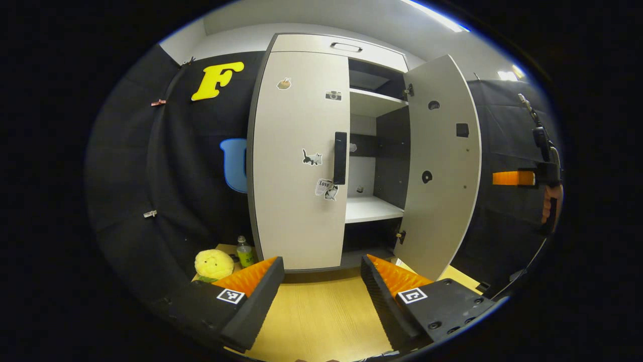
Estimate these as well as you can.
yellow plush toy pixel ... (214, 263)
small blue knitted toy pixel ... no small blue knitted toy in view
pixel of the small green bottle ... (245, 253)
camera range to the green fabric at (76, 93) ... no green fabric in this image
